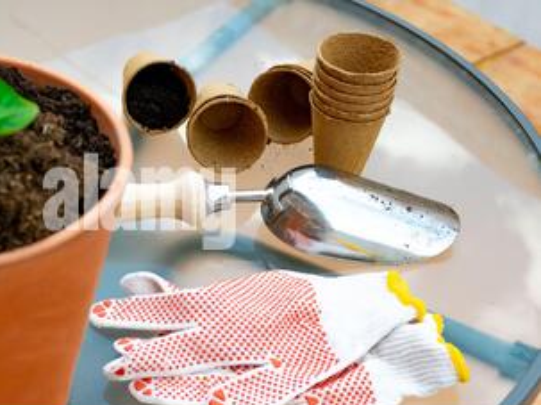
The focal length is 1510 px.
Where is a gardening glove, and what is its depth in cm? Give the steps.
Pixel: (341, 391)
Opposite edges: (116, 348), (466, 373)
Apparent size = √((466 − 116)² + (373 − 348)²) = 351 px
True size ≈ 21.6 cm
Distance from the camera = focal length × true size / apparent size = 1510 × 21.6 / 351 = 92.9 cm
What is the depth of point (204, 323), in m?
0.962
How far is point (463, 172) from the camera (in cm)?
113.1
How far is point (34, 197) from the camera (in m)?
0.767
